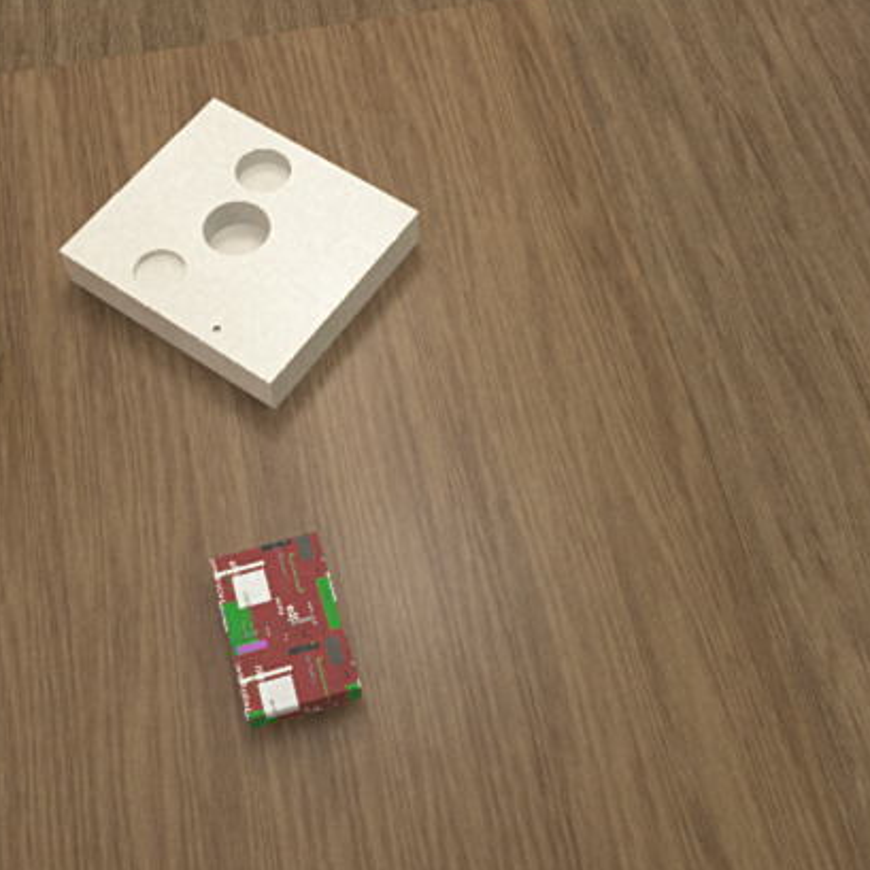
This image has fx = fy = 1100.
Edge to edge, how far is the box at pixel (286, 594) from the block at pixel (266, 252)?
approx. 9.1 centimetres
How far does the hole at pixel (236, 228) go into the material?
approx. 2.2 centimetres
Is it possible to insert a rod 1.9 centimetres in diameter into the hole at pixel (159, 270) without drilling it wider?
yes
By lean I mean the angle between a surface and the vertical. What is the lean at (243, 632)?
approx. 90 degrees
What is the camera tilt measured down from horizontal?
approx. 62 degrees
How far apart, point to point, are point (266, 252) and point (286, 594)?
approx. 21.5 centimetres
